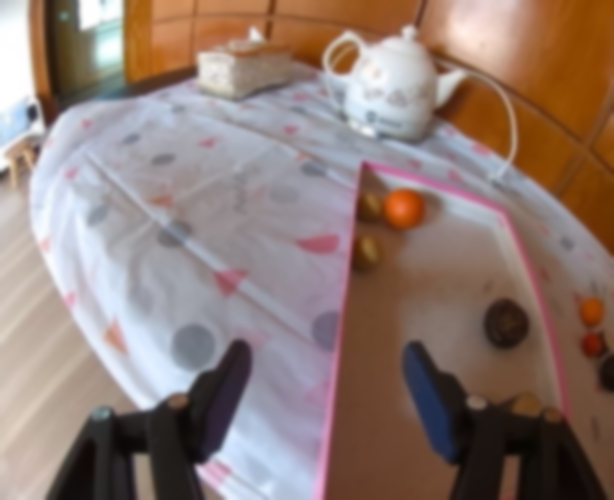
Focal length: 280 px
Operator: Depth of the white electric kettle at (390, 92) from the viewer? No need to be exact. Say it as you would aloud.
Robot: thirty-five centimetres
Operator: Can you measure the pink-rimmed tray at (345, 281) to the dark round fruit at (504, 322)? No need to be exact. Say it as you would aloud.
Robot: thirteen centimetres
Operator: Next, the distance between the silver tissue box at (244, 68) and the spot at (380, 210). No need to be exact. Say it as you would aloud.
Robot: thirty-eight centimetres
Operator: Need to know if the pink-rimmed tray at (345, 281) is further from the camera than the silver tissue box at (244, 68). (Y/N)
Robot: N
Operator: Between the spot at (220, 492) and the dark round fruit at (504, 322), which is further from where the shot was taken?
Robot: the dark round fruit at (504, 322)
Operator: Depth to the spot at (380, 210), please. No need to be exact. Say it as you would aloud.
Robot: twenty-four centimetres
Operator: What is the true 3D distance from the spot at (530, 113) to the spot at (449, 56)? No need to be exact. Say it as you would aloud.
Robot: eighteen centimetres
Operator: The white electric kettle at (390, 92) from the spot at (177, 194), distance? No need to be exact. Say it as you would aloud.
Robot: thirty-one centimetres
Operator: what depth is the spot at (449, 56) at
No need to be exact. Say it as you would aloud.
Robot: thirty-eight centimetres
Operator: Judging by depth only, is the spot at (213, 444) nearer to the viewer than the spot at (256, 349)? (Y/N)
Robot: Y
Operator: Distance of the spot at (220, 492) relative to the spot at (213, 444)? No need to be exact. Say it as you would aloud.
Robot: eleven centimetres
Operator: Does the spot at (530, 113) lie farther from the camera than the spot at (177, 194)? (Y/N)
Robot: Y
